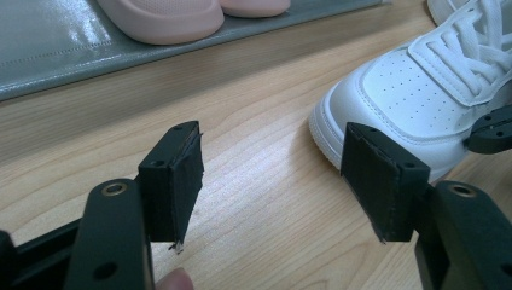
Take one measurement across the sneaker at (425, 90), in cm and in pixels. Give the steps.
Real size ≈ 8.7 cm
Endpoints: (399, 47), (464, 156)
Apparent size = √((464 − 399)² + (156 − 47)²) = 127 px
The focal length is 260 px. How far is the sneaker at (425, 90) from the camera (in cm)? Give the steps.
Distance from the camera = focal length × real size / apparent size = 260 × 8.7 / 127 = 17.8 cm
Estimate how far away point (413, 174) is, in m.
0.075
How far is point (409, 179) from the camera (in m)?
0.076
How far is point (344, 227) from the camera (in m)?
0.174
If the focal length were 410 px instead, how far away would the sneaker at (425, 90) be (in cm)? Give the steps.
Distance from the camera = focal length × real size / apparent size = 410 × 8.7 / 127 = 28.1 cm
